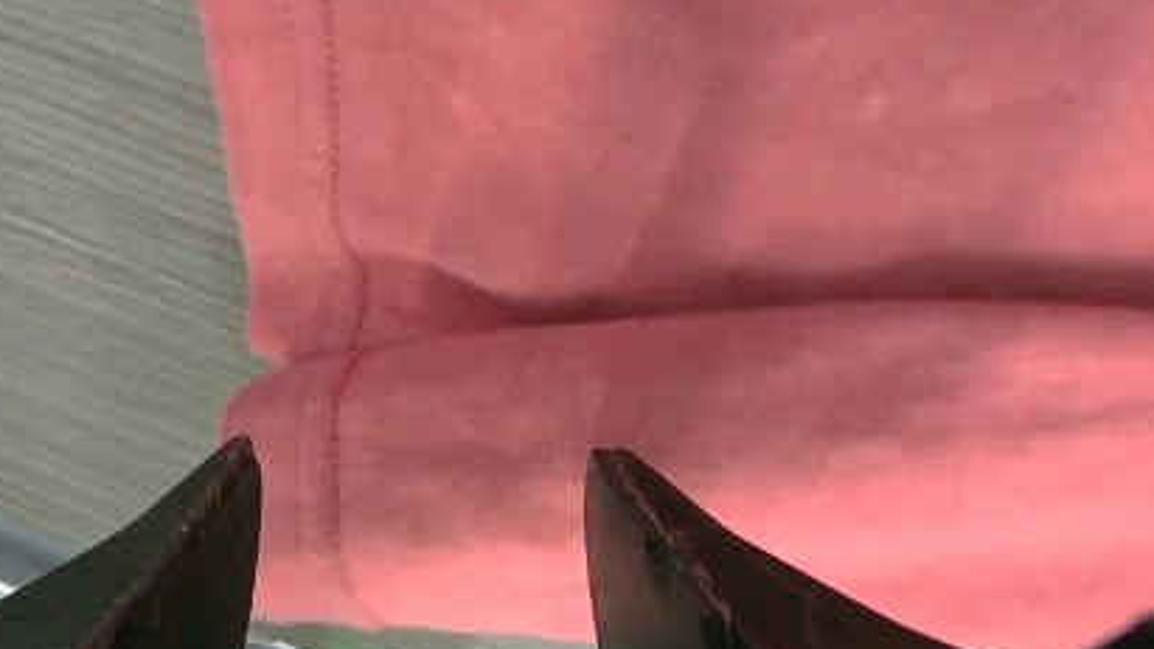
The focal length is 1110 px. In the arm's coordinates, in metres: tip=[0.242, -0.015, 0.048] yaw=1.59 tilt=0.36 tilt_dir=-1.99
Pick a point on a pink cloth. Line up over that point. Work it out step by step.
Pink cloth: at (779, 74)
Where the gripper would land: (494, 331)
Error right in the image ≈ 0.034 m
Error up in the image ≈ 0.048 m
Image right, in the arm's axes = (cos(yaw), sin(yaw)) = (cos(1.59), sin(1.59)) = (-0.019, 1.000)
Image up, in the arm's axes = (-sin(yaw), cos(yaw)) = (-1.000, -0.019)
Move = error right × image right + error up × image up = 0.034 × (-0.019, 1.000) + 0.048 × (-1.000, -0.019) = (-0.049, 0.033) m
Target = tip + move = (0.242, -0.015) + (-0.049, 0.033) = (0.193, 0.018) m
Distance to move = √((-0.049)² + 0.033²) = 0.059 m
Lined up to begin with (within 0.02 m)? 0.059 ≥ 0.02, so no
